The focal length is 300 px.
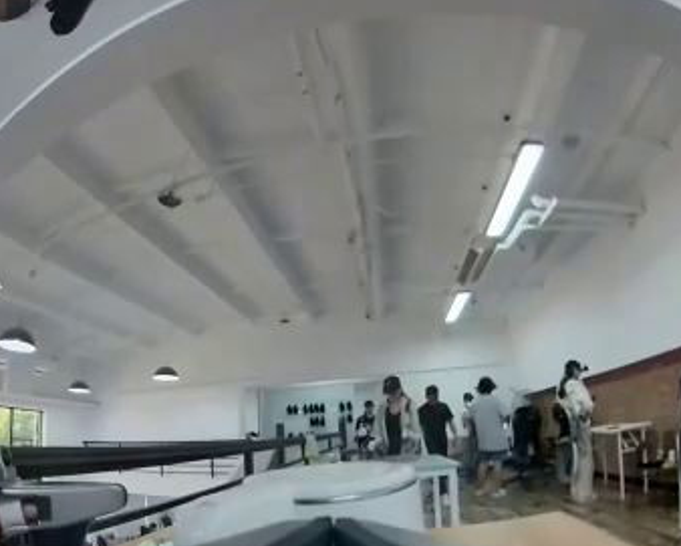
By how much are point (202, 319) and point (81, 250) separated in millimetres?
3171

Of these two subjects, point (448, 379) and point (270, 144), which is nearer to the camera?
point (270, 144)

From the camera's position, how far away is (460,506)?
2816mm

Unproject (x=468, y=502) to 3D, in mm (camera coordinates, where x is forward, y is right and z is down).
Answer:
(2907, 1680, 2791)

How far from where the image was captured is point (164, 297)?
5660mm

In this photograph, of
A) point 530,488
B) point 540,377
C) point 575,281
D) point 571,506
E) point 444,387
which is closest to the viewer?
point 571,506

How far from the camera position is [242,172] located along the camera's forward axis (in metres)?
3.382

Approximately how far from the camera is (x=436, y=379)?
5.785 m

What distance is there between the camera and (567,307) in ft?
13.115

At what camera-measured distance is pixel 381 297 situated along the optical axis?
18.998ft

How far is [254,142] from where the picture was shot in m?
3.074

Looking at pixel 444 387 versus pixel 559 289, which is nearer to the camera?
pixel 559 289

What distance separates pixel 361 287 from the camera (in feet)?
18.306

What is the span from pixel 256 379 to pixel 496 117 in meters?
5.991

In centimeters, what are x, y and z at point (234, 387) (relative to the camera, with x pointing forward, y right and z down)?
(597.0, -231.1, 237.7)

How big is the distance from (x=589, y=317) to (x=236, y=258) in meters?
5.356

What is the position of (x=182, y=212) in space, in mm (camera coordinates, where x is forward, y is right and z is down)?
(3959, -2096, -895)

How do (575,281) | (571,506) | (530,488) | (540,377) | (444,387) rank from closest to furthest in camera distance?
(571,506) < (530,488) < (575,281) < (540,377) < (444,387)

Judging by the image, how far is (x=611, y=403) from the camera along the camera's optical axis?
2813 millimetres

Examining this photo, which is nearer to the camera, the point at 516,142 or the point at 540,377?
the point at 516,142

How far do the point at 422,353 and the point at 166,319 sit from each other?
5.490 meters

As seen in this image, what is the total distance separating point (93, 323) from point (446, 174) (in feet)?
23.124

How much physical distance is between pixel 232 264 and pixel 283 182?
2154 millimetres
